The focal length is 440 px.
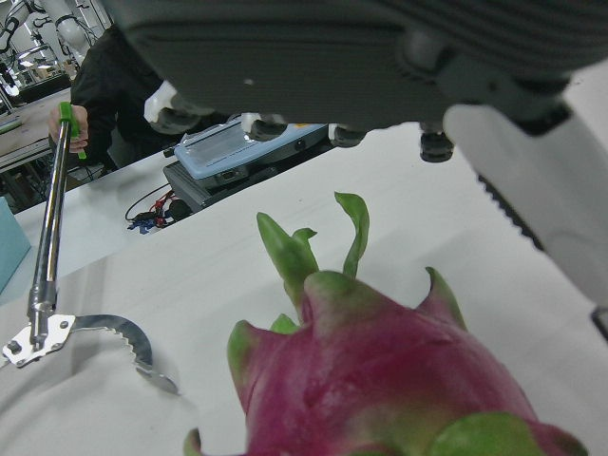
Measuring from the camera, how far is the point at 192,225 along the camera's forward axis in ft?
1.621

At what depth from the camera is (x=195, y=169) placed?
24.00 inches

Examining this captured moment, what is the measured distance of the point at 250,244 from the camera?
41.8 centimetres

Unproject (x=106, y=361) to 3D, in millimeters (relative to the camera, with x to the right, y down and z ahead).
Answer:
(-152, 104, 335)

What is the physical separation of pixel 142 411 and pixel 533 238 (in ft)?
0.892

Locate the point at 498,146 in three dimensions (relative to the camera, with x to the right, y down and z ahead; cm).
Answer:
(3.5, -1.4, 7.9)

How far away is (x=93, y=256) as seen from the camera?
71.9cm

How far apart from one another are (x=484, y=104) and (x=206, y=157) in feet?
1.964

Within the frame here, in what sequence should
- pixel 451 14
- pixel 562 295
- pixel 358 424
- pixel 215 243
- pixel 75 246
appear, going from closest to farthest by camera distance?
1. pixel 451 14
2. pixel 358 424
3. pixel 562 295
4. pixel 215 243
5. pixel 75 246

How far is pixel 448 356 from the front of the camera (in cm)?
10.1

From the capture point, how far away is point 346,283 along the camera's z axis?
13.7 centimetres

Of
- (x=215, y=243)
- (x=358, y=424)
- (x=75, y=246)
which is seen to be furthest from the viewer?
(x=75, y=246)

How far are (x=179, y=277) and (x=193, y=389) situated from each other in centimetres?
14.3

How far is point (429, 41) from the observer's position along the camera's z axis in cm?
7.0

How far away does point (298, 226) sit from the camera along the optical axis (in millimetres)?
420

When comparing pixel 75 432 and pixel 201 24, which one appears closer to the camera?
pixel 201 24

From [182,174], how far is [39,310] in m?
0.393

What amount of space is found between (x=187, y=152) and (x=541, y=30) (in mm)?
686

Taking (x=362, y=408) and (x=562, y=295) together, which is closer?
(x=362, y=408)

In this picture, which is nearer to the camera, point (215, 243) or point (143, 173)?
point (215, 243)

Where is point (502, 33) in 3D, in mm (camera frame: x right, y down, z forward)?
(28, -28, 63)

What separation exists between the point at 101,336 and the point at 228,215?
181 millimetres

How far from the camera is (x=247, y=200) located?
503 mm
